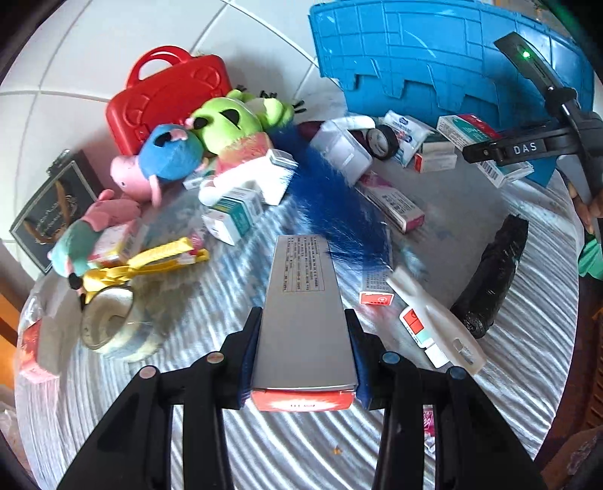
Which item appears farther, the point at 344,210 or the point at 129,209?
the point at 129,209

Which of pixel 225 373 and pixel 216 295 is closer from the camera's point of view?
pixel 225 373

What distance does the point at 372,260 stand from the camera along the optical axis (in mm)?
176

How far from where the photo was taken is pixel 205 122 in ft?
1.009

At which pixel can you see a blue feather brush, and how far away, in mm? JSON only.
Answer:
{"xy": [335, 211], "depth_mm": 201}

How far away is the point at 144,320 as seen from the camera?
6.63 inches

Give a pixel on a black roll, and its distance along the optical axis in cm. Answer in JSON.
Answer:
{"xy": [490, 275], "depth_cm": 14.3}

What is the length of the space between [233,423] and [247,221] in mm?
204

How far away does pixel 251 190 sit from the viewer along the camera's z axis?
0.255 meters

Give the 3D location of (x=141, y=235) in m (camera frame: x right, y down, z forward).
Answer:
(-0.221, -0.027, 0.267)

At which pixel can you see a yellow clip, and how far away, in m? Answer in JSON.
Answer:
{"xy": [149, 257], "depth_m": 0.198}

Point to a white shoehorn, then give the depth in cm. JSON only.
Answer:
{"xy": [433, 320], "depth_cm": 13.3}

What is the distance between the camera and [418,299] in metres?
0.142

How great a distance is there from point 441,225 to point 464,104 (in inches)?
9.92

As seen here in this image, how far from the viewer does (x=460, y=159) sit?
0.300 m

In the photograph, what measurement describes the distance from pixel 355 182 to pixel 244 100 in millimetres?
336

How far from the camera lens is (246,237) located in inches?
10.04

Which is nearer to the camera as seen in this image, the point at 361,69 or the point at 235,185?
the point at 235,185

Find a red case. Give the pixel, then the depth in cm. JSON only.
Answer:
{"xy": [166, 98], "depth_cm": 33.8}

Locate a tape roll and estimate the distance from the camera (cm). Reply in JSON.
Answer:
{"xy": [109, 324], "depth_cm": 19.6}

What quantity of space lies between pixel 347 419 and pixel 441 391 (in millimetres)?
95

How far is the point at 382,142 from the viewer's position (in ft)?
0.971

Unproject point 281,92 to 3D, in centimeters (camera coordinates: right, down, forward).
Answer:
(-6.6, -58.2, 68.2)
